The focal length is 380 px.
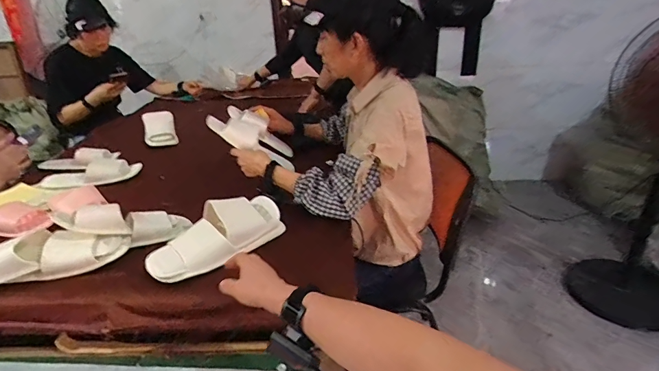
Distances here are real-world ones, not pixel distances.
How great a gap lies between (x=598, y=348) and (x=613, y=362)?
62 mm

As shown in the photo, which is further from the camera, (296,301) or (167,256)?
(167,256)

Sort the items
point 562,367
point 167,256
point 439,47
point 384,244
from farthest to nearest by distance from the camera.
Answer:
1. point 439,47
2. point 562,367
3. point 384,244
4. point 167,256

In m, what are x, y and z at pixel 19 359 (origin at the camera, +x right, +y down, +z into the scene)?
(-0.547, 0.307, 0.678)

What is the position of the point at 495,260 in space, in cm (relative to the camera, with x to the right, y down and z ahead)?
(80.8, 36.5, 186.2)

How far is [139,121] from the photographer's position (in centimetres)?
145.3

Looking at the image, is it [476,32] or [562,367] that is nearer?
[562,367]

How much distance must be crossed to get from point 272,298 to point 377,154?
1.546 feet

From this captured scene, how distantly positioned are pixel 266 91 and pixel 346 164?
1.348 m

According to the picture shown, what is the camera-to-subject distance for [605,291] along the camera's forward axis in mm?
1614

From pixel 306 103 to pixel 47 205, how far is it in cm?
93.6

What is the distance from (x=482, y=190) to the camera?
7.138 feet

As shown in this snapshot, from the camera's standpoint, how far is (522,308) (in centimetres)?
166.9

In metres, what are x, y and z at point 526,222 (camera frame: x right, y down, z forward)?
(1.105, 0.210, 2.155)

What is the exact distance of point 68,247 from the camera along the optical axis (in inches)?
28.53

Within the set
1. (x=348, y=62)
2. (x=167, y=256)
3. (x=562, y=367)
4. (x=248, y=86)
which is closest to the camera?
(x=167, y=256)

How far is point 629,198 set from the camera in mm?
1959

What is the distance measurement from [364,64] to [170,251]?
60.6cm

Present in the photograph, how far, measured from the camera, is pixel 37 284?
0.696 m

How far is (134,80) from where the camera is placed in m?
2.023

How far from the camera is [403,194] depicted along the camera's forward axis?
39.51 inches

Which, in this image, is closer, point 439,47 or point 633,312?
point 633,312

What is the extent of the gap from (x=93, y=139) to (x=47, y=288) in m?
0.868
